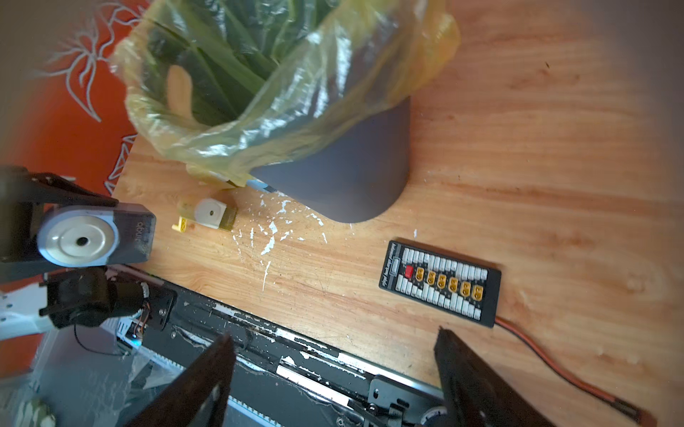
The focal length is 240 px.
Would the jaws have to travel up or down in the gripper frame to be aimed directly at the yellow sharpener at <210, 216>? down
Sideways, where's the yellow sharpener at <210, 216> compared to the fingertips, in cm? left 22.8
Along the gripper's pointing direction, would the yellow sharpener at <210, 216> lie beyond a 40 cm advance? no
